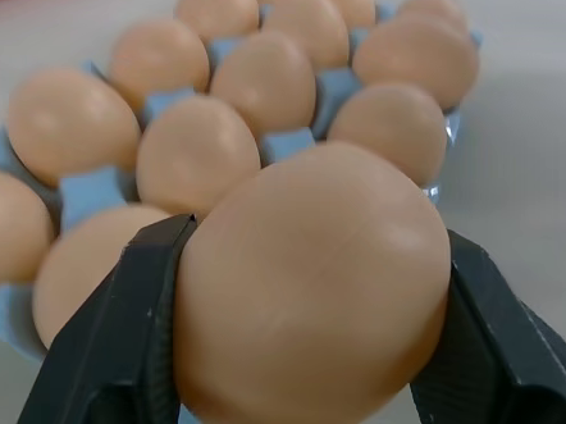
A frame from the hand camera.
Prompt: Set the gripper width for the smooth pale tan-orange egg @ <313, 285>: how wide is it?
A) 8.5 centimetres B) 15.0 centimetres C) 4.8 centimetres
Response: C

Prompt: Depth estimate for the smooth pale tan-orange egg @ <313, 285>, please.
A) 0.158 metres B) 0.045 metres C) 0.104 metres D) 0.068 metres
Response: D

